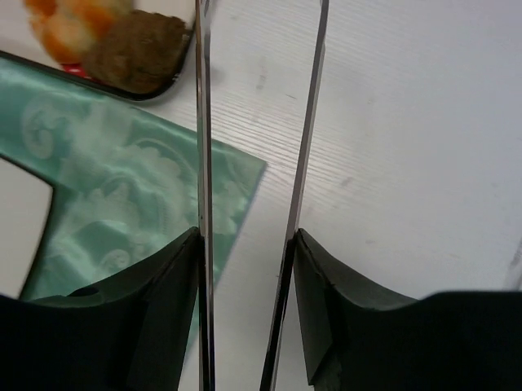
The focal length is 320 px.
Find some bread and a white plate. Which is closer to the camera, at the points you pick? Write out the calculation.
Bread: at (139, 56), depth ≈ 25.6 cm
White plate: at (26, 195), depth ≈ 31.2 cm
Depths: 25.6 < 31.2
Answer: bread
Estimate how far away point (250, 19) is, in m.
0.310
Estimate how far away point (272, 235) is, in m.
0.305
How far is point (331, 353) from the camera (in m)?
0.070
